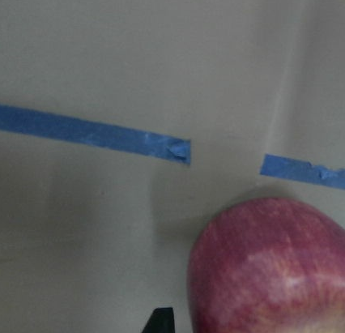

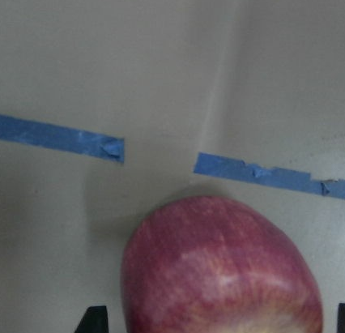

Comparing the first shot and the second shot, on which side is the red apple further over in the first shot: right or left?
Right

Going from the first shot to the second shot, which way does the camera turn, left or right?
Right

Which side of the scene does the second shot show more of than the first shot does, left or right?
Right

